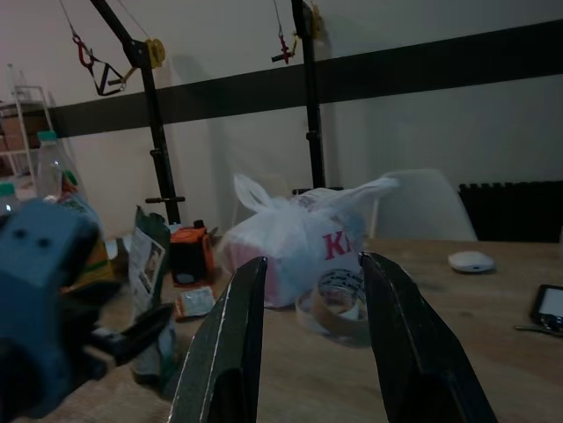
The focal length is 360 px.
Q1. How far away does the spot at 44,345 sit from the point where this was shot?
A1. 0.211 m or so.

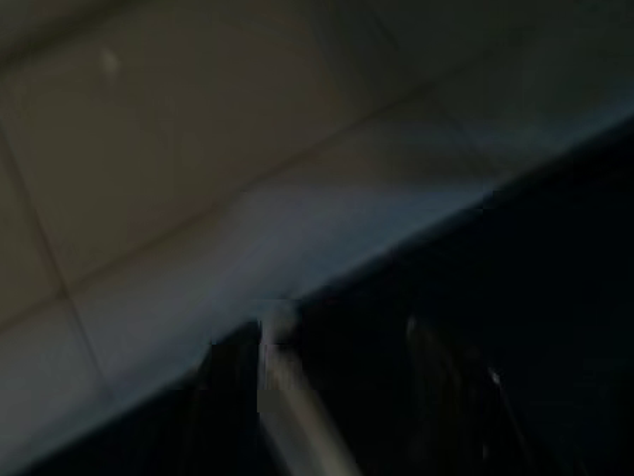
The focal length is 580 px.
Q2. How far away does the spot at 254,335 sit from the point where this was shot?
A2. 0.088 m or so.

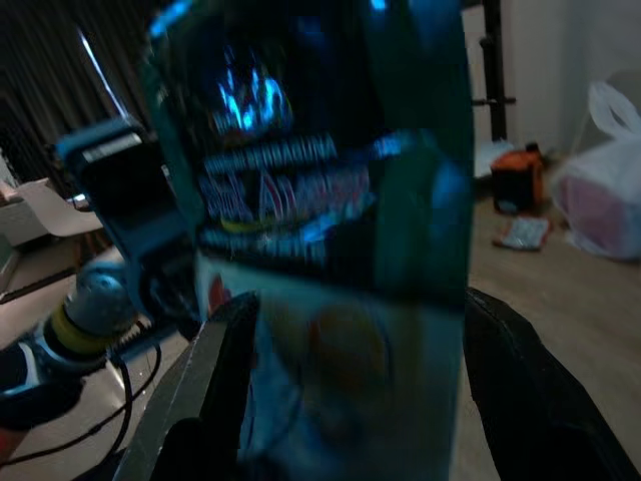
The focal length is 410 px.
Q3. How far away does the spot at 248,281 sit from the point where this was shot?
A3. 0.121 m or so.

